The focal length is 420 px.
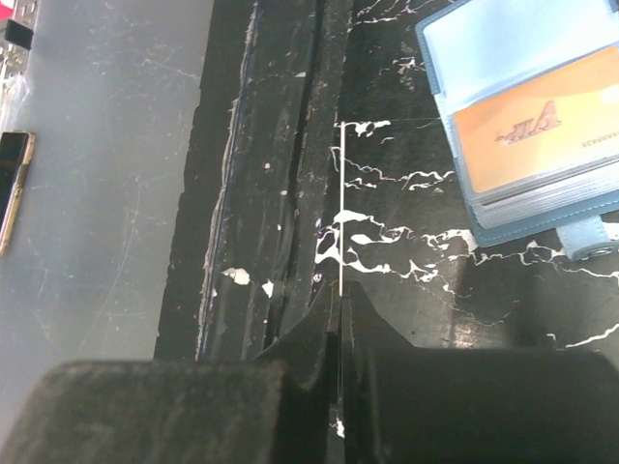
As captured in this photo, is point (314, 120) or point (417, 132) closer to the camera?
point (417, 132)

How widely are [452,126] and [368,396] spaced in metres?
0.226

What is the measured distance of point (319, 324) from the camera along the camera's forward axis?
9.9cm

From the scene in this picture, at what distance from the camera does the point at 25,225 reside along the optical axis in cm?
56.0

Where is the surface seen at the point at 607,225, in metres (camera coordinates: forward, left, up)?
(0.200, -0.153, 0.003)

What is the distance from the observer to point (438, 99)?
0.256 metres

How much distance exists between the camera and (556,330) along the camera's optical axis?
0.677ft

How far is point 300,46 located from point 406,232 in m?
0.183

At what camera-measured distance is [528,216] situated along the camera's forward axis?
212mm

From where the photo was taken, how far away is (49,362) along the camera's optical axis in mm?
478

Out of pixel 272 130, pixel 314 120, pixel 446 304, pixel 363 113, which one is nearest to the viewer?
pixel 446 304

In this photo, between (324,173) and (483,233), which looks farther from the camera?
(324,173)

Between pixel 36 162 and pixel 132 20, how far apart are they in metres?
0.227

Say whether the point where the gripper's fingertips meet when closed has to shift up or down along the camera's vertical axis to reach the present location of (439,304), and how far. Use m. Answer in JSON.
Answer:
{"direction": "down", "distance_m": 0.022}

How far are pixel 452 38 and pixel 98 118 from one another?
16.16 inches

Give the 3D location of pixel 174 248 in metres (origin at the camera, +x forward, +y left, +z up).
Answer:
(0.387, 0.119, -0.015)

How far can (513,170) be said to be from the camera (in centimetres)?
21.0

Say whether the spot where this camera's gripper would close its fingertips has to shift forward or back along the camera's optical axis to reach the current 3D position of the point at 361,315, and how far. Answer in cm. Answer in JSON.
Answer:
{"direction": "back", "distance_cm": 4.4}

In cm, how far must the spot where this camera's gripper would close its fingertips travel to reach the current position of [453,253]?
12.1

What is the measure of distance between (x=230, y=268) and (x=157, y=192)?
0.123 meters

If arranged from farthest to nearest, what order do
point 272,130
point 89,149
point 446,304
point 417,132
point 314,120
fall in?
point 89,149
point 272,130
point 314,120
point 417,132
point 446,304

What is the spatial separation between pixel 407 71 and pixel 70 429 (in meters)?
0.289

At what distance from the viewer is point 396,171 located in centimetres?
27.3

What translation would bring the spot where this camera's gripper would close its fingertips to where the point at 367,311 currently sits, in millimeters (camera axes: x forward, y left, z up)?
(-39, -3, 0)

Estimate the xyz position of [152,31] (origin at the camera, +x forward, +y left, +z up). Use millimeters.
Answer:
(462, 166, 214)

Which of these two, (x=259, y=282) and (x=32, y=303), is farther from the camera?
(x=32, y=303)

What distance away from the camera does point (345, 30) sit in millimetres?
316
